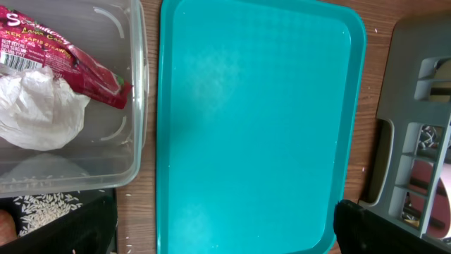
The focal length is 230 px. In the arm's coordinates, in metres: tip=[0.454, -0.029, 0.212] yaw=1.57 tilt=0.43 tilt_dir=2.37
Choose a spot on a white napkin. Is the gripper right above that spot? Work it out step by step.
White napkin: pixel (39, 112)
Spot straight below the gripper: (174, 128)
Offset right in the picture: about -0.130 m
Offset up in the picture: about 0.027 m
Picture right, in the arm's axes = (cos(yaw), sin(yaw)) = (cos(1.57), sin(1.57)) = (0.001, 1.000)
Picture up, in the arm's axes = (-sin(yaw), cos(yaw)) = (-1.000, 0.001)
Move = offset right * picture right + offset up * picture up = -0.130 * (0.001, 1.000) + 0.027 * (-1.000, 0.001) = (-0.027, -0.130) m
Target = tip + move = (0.454, -0.029) + (-0.027, -0.130) = (0.427, -0.159) m
Distance to move = sqrt((-0.027)^2 + (-0.130)^2) = 0.133 m
Lined up (within 0.02 m)? 0.133 >= 0.02, so no
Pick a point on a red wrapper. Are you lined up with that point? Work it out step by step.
Red wrapper: pixel (77, 60)
Spot straight below the gripper: (174, 128)
Offset right in the picture: about -0.098 m
Offset up in the picture: about 0.079 m
Picture right, in the arm's axes = (cos(yaw), sin(yaw)) = (cos(1.57), sin(1.57)) = (0.001, 1.000)
Picture up, in the arm's axes = (-sin(yaw), cos(yaw)) = (-1.000, 0.001)
Move = offset right * picture right + offset up * picture up = -0.098 * (0.001, 1.000) + 0.079 * (-1.000, 0.001) = (-0.079, -0.098) m
Target = tip + move = (0.454, -0.029) + (-0.079, -0.098) = (0.375, -0.127) m
Distance to move = sqrt((-0.079)^2 + (-0.098)^2) = 0.126 m
Lined up (within 0.02 m)? 0.126 >= 0.02, so no
